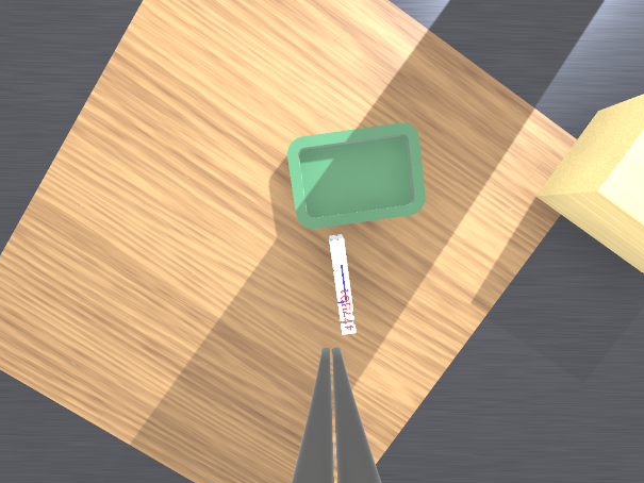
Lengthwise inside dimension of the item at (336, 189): 0.074m
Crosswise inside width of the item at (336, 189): 0.047m
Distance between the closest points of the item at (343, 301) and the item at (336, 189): 0.007m
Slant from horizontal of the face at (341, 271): 1 degree
